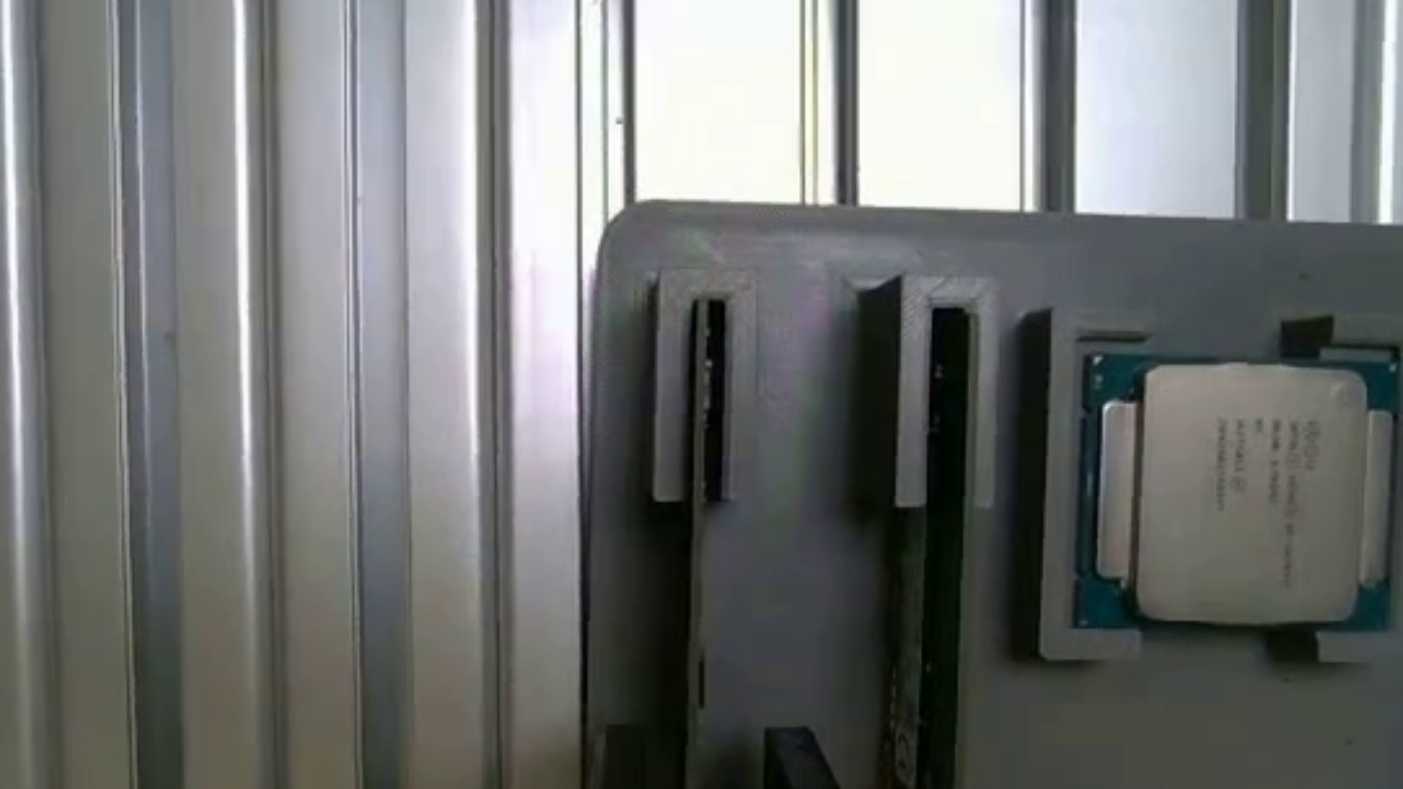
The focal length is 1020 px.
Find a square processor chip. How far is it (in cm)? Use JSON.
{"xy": [1233, 479], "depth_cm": 16.3}
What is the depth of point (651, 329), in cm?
17.5
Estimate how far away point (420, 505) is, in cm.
18.1
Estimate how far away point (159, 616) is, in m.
0.18
